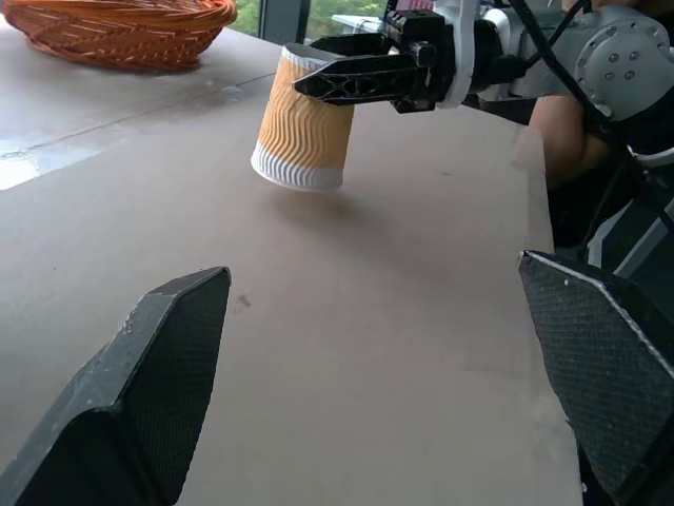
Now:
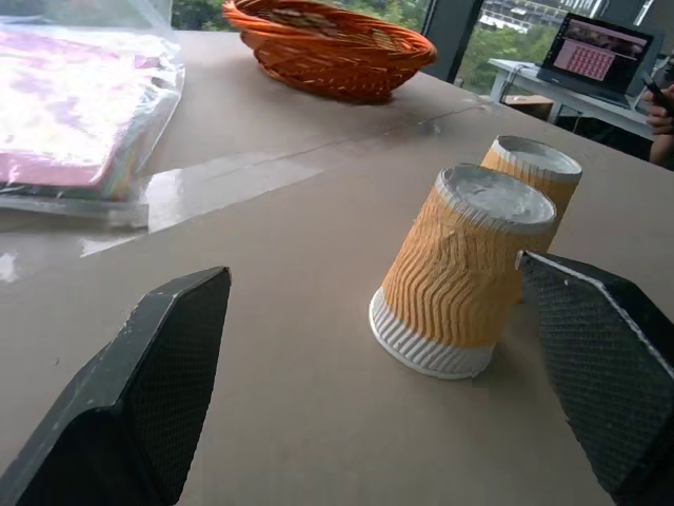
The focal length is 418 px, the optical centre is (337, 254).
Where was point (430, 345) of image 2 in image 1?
hidden
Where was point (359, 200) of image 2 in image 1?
[134, 183]
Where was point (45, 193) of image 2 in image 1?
out of view
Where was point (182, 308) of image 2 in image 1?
on the gripper
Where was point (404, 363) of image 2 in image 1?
hidden
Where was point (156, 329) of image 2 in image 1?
on the gripper
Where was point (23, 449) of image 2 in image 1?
on the gripper
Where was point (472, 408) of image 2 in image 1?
hidden
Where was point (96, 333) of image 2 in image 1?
out of view
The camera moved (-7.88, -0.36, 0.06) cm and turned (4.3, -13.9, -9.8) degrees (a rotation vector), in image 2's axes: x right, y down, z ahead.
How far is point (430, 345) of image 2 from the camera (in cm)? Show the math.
Match in image 1: hidden, so can't triangulate
Depth ≈ 18.9 cm
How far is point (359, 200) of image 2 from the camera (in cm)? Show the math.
Match in image 1: (134, 183)
Lens distortion: small
Corrected for the turn = (134, 183) rotated by (-4.3, 13.9, 9.8) degrees = (260, 197)
Shift in x = 260 − 359 = -99 px
Pixels from centre = 260 − 337 = -77 px
Depth = (focal length × move right − pixels from centre × move ahead) / shift = (418 × (-7.88) − (-77) × 0.06) / (-99) = (-3293.84 − (-4.62)) / (-99) = -3289.22 / (-99) = 33.2 cm
